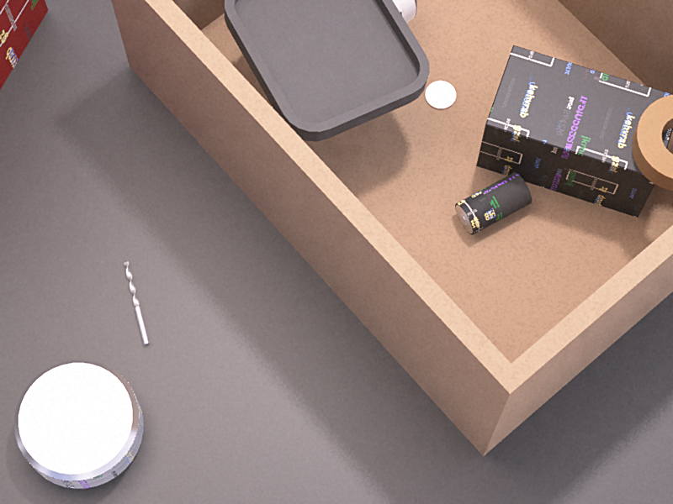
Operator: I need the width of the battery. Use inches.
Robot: Measured across, the battery comes to 1.0 inches.
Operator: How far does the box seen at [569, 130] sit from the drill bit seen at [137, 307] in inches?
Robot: Going straight from the drill bit seen at [137, 307] to the box seen at [569, 130] covers 13.0 inches.
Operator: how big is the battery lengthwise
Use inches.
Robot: The span of the battery along its longest direction is 2.2 inches.
